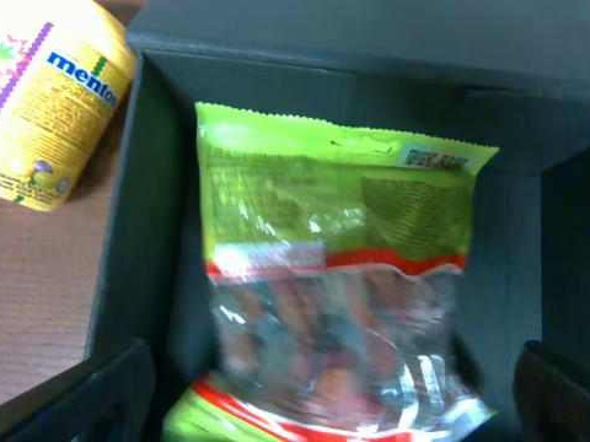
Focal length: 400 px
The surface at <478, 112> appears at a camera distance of 15.6 centimetres.
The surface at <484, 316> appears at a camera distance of 20.1 centimetres.
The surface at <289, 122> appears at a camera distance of 17.7 centimetres.
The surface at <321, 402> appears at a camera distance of 16.2 centimetres.
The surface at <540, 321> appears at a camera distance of 19.9 centimetres.
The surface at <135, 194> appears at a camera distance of 14.6 centimetres.
